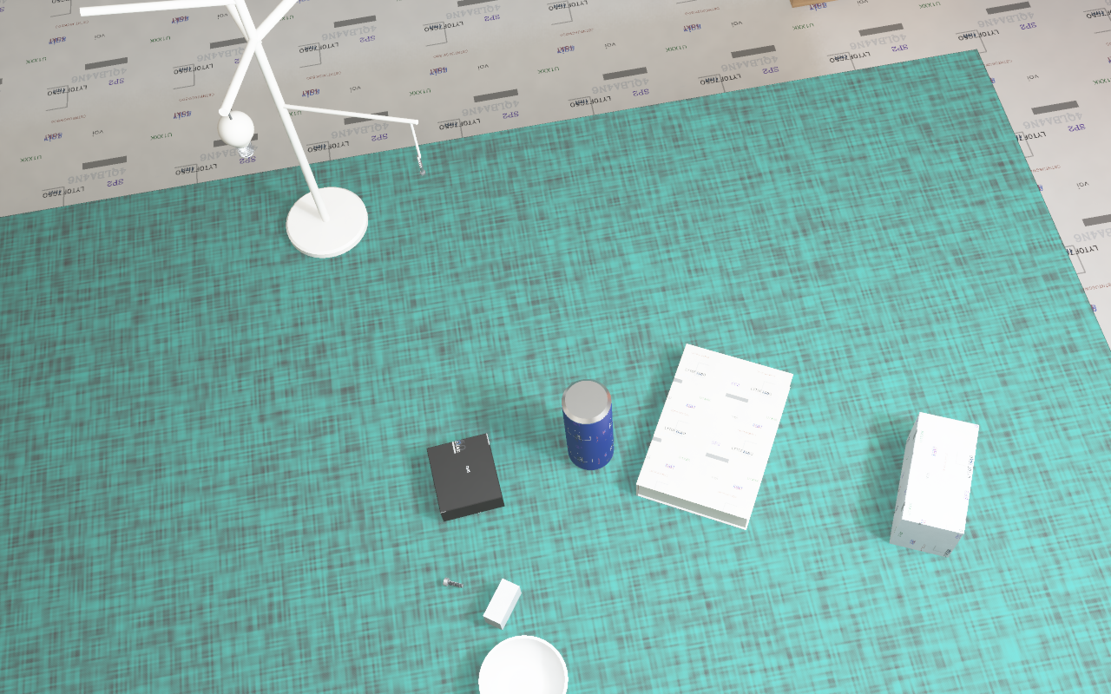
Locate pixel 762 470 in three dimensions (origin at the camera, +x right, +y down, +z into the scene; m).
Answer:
(0.228, 0.136, 1.348)

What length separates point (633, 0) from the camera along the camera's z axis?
259.9 centimetres

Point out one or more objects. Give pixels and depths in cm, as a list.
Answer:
- bulb (237,132): 121.9 cm
- block (502,604): 130.3 cm

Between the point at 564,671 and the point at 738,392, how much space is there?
37.1 centimetres

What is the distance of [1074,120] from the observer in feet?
7.80

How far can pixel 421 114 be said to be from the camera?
2.49 m

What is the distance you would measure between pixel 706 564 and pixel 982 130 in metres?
0.70

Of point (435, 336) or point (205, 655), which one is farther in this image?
point (435, 336)

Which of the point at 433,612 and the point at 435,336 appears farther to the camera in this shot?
the point at 435,336

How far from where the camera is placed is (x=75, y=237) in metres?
1.60

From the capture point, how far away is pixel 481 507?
1.37 metres

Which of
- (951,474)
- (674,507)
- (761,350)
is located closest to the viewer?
(951,474)

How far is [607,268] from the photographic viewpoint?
1.52 m

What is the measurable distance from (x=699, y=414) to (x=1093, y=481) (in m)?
0.44

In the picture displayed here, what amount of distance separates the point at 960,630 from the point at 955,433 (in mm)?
207

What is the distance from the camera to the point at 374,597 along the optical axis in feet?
4.40

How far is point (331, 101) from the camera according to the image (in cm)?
251.7

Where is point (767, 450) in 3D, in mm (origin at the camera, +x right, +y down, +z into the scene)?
(236, 115, 1359)
